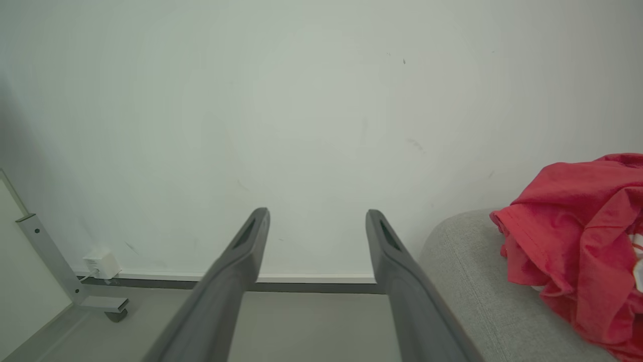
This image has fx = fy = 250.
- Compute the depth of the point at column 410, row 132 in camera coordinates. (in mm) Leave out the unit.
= 516
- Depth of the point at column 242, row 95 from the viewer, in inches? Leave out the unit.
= 21.3
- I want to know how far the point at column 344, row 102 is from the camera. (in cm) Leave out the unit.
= 51.2
